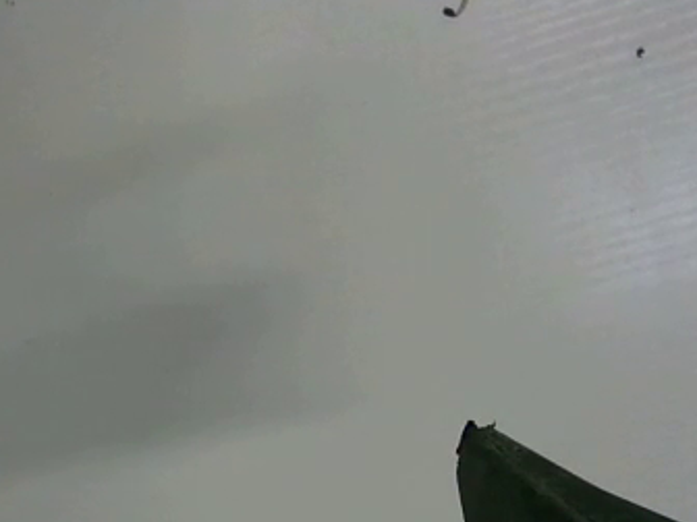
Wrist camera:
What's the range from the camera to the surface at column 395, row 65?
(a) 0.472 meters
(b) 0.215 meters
b
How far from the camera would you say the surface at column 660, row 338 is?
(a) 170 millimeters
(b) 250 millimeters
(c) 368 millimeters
b
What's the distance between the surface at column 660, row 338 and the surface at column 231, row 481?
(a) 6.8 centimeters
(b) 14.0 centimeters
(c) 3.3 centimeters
b
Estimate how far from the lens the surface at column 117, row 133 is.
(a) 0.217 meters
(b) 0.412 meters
a
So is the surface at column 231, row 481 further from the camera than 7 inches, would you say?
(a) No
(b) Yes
b
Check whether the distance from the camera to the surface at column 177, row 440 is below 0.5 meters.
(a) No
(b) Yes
b
